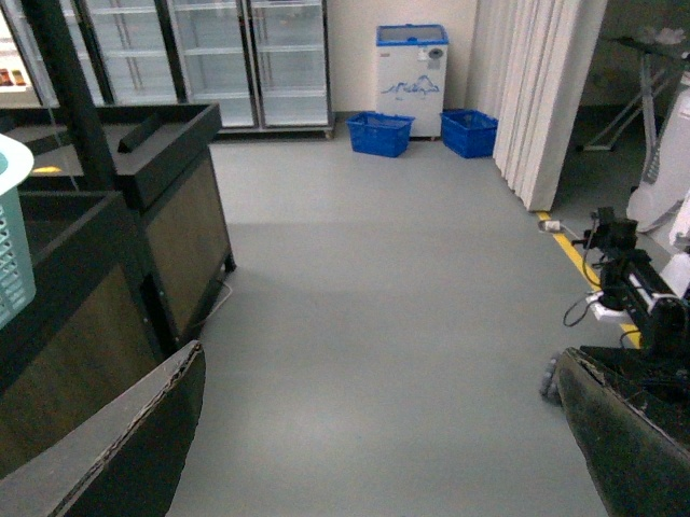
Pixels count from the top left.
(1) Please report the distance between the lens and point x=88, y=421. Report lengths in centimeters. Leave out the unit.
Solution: 7.1
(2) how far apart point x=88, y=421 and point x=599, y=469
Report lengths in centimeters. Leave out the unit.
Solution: 9.6
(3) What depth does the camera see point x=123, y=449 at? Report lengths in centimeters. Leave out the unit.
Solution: 6.9
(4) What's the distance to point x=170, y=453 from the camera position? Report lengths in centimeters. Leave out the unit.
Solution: 8.3
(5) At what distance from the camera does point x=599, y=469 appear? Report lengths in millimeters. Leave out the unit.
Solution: 85
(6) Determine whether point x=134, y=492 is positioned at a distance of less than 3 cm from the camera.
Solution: no
